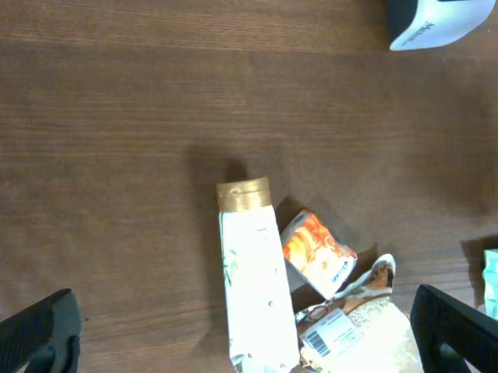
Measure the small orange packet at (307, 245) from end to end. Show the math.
Physical size ~ 7.9 cm
Edges: (287, 226), (345, 280)
Apparent size = sqrt((345 - 287)**2 + (280 - 226)**2) = 79 px
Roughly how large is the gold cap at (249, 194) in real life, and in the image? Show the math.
Physical size ~ 4.4 cm
Edges: (218, 199), (268, 192)
Apparent size = sqrt((268 - 218)**2 + (199 - 192)**2) = 50 px
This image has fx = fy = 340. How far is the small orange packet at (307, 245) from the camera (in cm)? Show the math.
Depth = focal length * physical size / apparent size = 340 * 7.9 / 79 = 34.0 cm
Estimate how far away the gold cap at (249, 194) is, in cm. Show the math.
Depth = focal length * physical size / apparent size = 340 * 4.4 / 50 = 29.9 cm
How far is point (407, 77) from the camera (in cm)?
37.5
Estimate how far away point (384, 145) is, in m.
0.37
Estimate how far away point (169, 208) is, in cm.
31.9
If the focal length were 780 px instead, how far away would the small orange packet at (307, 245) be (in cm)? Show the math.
Depth = focal length * physical size / apparent size = 780 * 7.9 / 79 = 78.0 cm
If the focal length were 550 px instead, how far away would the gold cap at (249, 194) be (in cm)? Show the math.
Depth = focal length * physical size / apparent size = 550 * 4.4 / 50 = 48.4 cm
